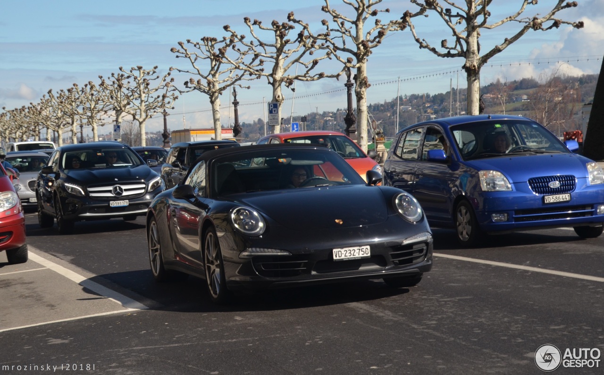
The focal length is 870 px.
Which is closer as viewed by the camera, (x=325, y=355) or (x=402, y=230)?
(x=325, y=355)

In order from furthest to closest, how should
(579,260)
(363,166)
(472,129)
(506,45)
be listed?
(506,45)
(363,166)
(472,129)
(579,260)

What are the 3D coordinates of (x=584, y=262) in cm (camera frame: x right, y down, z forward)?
(292, 78, 898)

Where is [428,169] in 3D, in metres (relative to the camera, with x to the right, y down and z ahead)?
(1.75, -0.25, 12.04)

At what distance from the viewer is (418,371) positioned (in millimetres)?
4879

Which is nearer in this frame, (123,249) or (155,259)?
(155,259)

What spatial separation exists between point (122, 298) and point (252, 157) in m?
1.84

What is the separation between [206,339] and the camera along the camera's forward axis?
20.2 ft

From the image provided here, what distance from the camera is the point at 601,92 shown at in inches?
1057

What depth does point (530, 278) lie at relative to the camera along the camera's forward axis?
8.11 metres

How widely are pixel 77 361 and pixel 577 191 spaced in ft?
22.8

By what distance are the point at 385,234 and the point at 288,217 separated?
2.63 ft

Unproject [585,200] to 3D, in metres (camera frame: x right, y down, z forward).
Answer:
(3.47, 0.16, 10.63)

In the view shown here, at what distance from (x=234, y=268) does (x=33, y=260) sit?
20.5 ft

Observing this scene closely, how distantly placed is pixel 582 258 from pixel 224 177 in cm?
399

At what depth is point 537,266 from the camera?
8.94 meters

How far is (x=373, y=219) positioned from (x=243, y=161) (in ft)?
5.63

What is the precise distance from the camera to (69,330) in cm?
688

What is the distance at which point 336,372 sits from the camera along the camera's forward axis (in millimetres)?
4969

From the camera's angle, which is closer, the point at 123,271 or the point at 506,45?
the point at 123,271

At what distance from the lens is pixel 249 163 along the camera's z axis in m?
8.31

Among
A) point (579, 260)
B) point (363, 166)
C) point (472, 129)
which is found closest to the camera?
point (579, 260)

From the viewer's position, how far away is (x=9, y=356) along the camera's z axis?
6.09 meters
